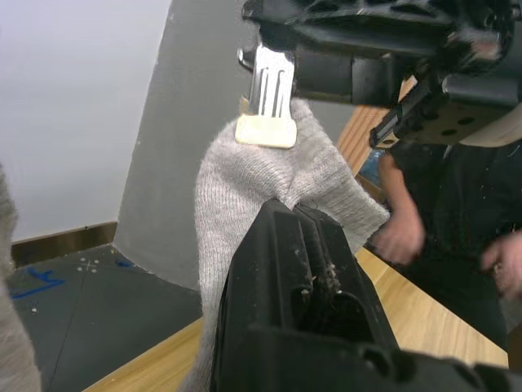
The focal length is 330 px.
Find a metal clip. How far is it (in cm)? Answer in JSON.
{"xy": [268, 91], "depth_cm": 10.7}
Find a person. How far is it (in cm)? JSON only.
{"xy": [440, 205], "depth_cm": 84.5}
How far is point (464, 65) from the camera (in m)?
0.091
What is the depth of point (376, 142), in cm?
14.7
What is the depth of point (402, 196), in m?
0.860
